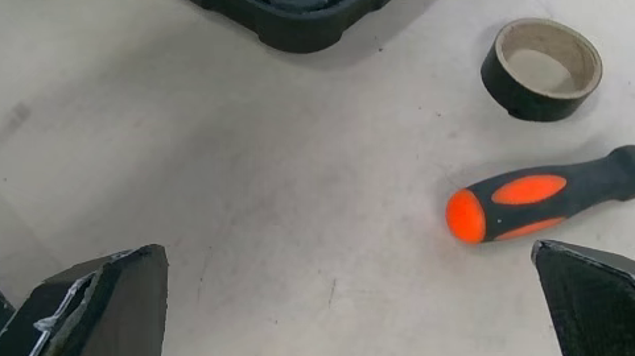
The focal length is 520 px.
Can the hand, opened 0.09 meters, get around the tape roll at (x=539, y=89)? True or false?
True

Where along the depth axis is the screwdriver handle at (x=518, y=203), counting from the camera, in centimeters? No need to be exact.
Roughly 21 centimeters.

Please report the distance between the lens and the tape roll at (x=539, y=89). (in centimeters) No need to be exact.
Depth: 25 centimeters.

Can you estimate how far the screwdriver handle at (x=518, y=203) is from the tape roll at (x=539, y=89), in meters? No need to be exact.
~0.08 meters

